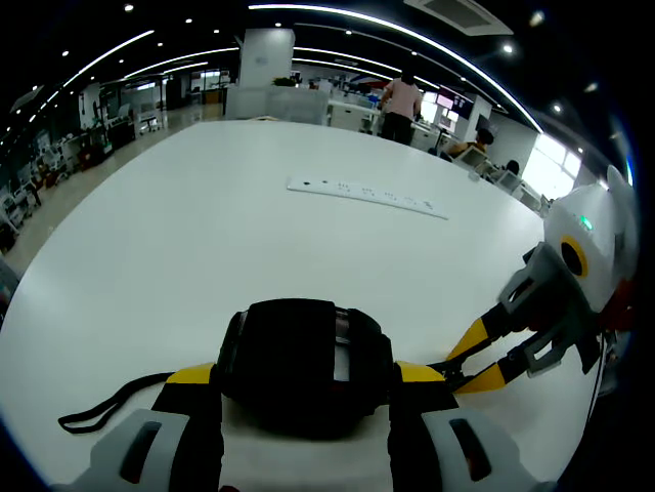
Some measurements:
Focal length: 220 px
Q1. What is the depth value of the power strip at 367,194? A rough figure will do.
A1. 350 mm

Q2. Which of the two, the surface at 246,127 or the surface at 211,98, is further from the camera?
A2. the surface at 211,98

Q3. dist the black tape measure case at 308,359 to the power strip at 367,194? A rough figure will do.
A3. 332 mm

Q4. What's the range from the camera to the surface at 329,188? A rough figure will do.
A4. 341 mm

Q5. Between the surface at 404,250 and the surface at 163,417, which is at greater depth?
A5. the surface at 404,250

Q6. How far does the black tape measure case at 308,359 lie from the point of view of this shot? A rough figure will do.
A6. 64 mm

